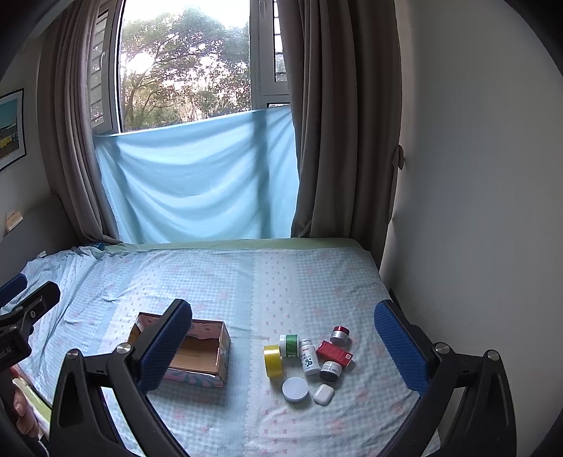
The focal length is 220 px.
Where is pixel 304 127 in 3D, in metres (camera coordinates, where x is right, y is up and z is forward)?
(0.089, 0.445, 0.759)

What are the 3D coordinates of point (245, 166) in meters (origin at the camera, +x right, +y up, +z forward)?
(-0.187, 0.380, 1.041)

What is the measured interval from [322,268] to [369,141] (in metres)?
0.570

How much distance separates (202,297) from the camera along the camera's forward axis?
2.445 ft

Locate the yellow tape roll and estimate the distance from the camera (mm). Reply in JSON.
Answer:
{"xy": [273, 359], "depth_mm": 478}

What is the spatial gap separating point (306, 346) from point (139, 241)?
1.322 m

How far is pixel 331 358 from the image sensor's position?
515mm

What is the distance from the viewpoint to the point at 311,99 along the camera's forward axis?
2.204ft

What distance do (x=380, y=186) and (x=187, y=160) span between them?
96.3 centimetres

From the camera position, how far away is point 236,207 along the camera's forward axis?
1.166m

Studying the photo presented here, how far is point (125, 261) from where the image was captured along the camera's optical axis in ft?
2.974

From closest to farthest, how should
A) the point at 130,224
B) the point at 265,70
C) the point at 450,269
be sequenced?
the point at 450,269
the point at 265,70
the point at 130,224

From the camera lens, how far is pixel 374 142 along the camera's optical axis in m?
0.793

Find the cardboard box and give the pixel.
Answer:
(211,365)

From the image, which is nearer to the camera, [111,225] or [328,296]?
[328,296]

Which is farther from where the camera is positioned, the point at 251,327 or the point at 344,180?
the point at 344,180

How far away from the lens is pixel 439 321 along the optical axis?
22.37 inches

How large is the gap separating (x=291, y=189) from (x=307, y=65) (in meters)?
0.641

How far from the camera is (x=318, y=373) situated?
20.08 inches
